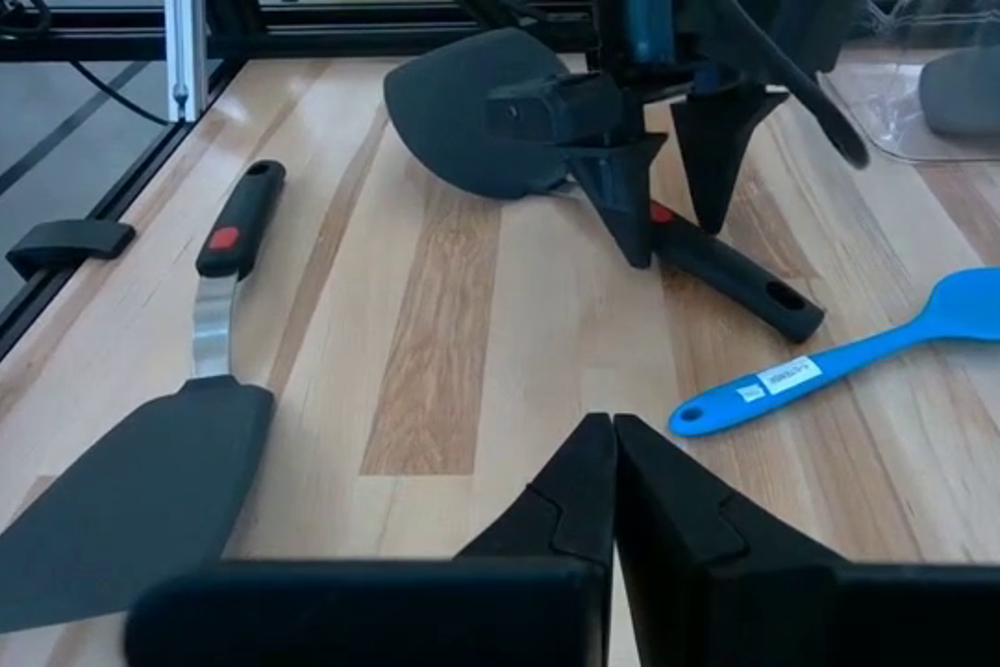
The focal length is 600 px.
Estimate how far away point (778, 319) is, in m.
0.280
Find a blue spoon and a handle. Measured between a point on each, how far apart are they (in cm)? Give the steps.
Blue spoon: at (989, 304), depth ≈ 28.2 cm
Handle: at (228, 252), depth ≈ 29.3 cm
Difference in the image plane ≈ 36.6 cm
Depth difference = 29.3 - 28.2 = 1.1 cm
Total distance = √(difference in the image plane² + depth difference²) = √(36.6² + 1.1²) = 36.6 cm
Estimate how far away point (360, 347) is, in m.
0.286
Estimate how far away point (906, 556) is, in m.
0.214
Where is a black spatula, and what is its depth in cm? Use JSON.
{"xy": [130, 521], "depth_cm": 19.5}
